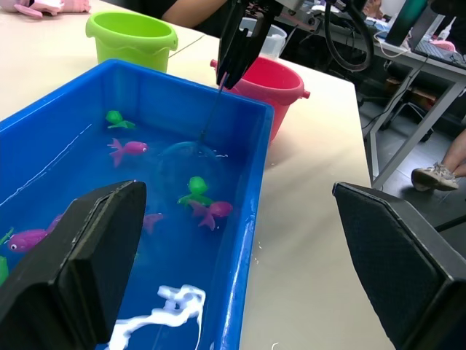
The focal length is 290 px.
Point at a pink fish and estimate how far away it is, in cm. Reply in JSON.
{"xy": [135, 147], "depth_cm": 30.4}
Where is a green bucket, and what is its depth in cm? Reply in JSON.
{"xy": [135, 38], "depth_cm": 36.0}
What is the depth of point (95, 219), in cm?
6.6
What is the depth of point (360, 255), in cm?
8.4
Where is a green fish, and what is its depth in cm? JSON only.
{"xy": [198, 186], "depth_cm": 26.9}
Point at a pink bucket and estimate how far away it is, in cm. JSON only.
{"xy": [267, 90], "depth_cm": 33.2}
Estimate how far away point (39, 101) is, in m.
0.228
